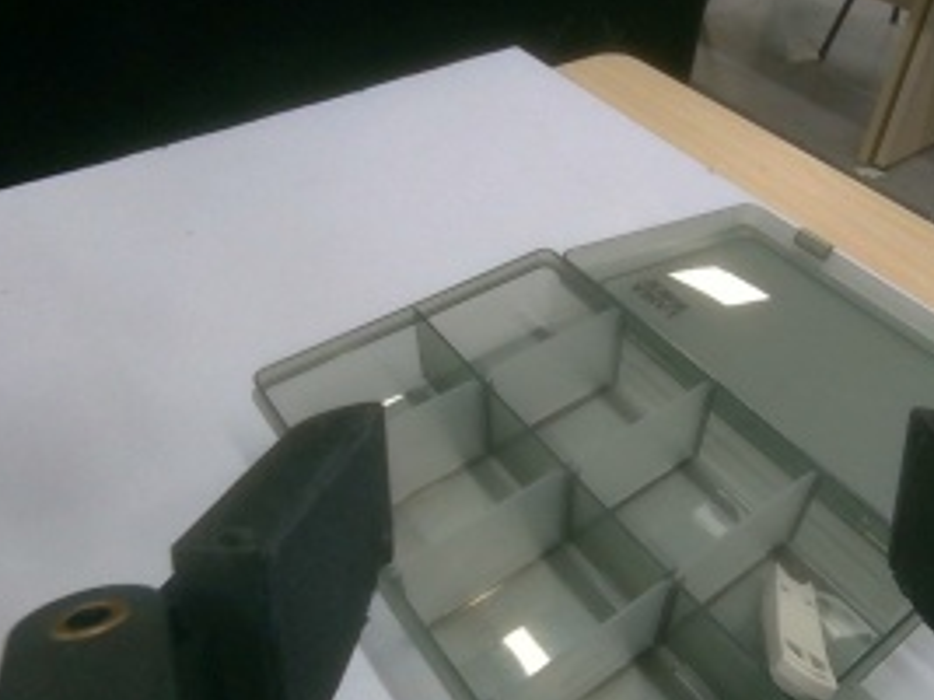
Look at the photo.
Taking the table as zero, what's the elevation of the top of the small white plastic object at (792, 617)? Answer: It reaches 5.1 centimetres.
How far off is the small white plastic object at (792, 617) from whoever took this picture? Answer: Its depth is about 21.5 centimetres.
